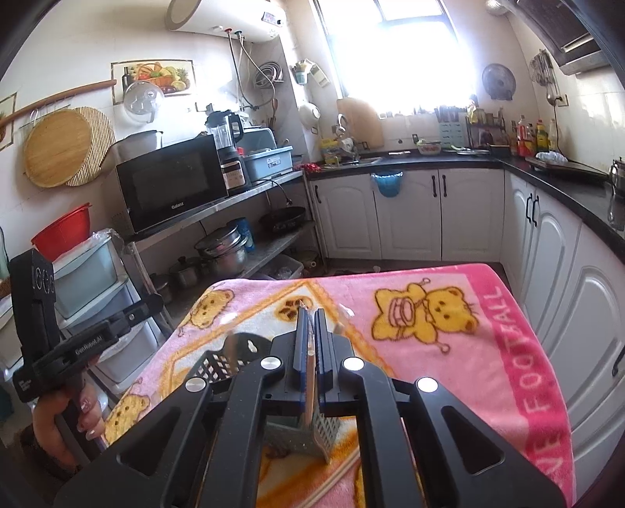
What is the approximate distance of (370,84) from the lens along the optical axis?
157.8cm

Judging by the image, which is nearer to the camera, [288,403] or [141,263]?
[288,403]

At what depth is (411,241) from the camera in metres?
1.431

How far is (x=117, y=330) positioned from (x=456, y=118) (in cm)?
203.2

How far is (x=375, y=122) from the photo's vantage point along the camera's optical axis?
1.648 meters

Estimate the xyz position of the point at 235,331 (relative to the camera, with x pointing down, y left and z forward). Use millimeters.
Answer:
(168, 167, 502)

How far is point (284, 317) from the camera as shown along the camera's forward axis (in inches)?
20.37

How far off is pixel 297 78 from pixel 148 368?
2.042 m

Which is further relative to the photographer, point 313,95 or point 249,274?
point 313,95

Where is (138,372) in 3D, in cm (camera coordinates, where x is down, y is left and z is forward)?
(44.2, 66.0, 66.5)

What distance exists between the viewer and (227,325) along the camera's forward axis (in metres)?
0.531

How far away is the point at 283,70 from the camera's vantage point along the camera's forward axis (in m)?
1.445

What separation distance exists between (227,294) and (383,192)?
1.052 meters

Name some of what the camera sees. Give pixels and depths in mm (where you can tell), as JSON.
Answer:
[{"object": "loose chopstick", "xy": [336, 476]}, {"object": "metal shelf", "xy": [265, 254], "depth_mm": 1259}, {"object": "wooden chopstick", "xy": [310, 387]}]

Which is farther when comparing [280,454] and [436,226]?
[436,226]

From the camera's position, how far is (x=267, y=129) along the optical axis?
56.86 inches

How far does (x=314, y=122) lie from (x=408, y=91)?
82.7 centimetres

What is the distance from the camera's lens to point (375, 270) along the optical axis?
1.586 meters
